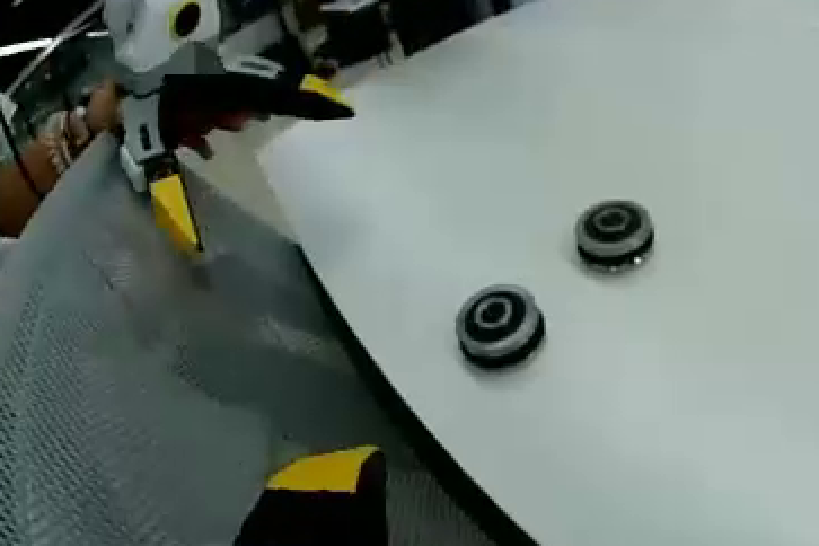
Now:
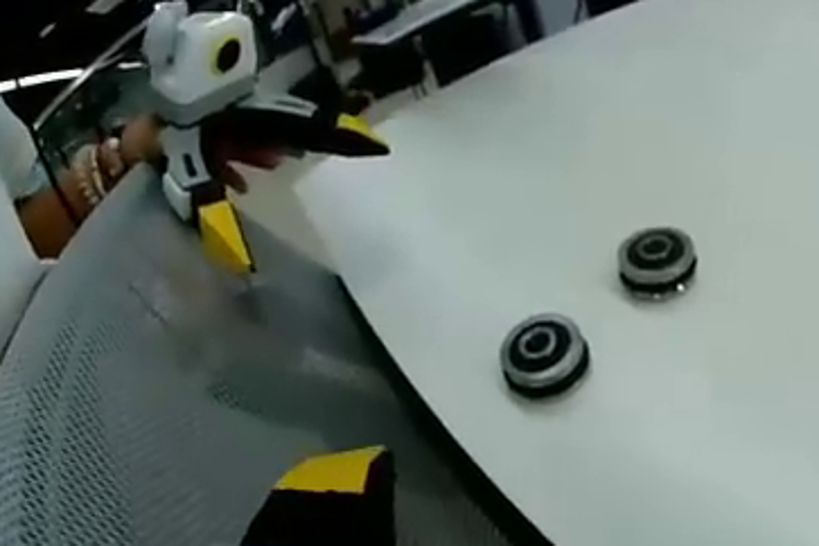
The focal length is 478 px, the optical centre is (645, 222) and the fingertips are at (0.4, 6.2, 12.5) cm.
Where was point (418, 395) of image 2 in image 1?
[376, 367]
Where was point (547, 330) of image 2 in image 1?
[502, 300]
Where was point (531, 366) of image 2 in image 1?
[486, 336]
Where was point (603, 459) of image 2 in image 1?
[559, 431]
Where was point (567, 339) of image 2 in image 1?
[522, 310]
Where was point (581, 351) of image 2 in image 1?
[536, 322]
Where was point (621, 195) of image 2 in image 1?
[581, 167]
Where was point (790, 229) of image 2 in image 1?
[752, 206]
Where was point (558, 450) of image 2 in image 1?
[514, 422]
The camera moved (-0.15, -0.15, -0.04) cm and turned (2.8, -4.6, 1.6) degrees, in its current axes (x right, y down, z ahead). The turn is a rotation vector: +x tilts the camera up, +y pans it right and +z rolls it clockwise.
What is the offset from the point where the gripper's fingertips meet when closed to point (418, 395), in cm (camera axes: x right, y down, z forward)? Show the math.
In image 1: (376, 367)
Lens distortion: too large to triangulate
Estimated depth: about 23.1 cm
Right of the camera: about -12.5 cm
Down from the camera: about 9.6 cm
From the fingertips = (right, down, depth) - fingertips = (-12.5, 9.6, 23.1) - (0.4, 6.2, 12.5) = (-12.9, 3.4, 10.6) cm
Between the fingers? no
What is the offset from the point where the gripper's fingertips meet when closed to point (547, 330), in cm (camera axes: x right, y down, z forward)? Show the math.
In image 1: (502, 300)
Lens distortion: small
Without the rotation = (502, 300) rotated by (-2.8, 4.6, -1.6) degrees = (544, 326)
Shift in y = 326 - 330 = -4 px, too small to triangulate
Estimated depth: about 22.4 cm
Right of the camera: about -4.7 cm
Down from the camera: about 5.2 cm
From the fingertips = (right, down, depth) - fingertips = (-4.7, 5.2, 22.4) - (0.4, 6.2, 12.5) = (-5.1, -1.0, 9.9) cm
Between the fingers? no
